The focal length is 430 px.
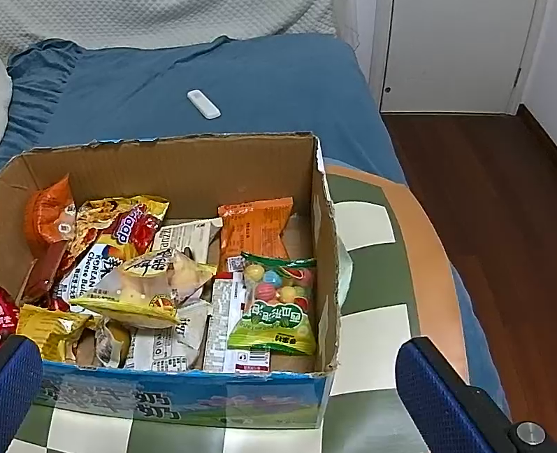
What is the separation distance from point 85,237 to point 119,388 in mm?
200

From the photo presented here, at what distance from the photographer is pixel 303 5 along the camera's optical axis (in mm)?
1503

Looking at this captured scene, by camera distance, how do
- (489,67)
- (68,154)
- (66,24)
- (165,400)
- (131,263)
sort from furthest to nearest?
(489,67) → (66,24) → (68,154) → (131,263) → (165,400)

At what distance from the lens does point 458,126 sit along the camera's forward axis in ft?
6.571

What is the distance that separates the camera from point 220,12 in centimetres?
149.8

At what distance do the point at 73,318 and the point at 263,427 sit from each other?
189 mm

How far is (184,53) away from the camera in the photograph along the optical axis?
4.836 feet

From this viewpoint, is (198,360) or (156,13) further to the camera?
(156,13)

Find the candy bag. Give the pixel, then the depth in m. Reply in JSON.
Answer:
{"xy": [277, 301], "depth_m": 0.363}

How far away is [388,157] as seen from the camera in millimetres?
1104

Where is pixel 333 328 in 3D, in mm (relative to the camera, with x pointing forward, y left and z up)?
(278, -37, -66)

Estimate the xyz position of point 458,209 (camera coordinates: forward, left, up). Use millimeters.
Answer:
(1619, -719, 62)

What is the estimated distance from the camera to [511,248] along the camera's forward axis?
1493 mm

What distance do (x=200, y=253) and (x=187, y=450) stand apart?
18.4cm

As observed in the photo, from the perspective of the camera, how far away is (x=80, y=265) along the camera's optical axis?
0.392 meters

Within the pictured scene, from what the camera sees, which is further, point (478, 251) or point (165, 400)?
point (478, 251)

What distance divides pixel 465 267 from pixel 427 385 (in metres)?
1.485

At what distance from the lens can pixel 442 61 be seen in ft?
6.065
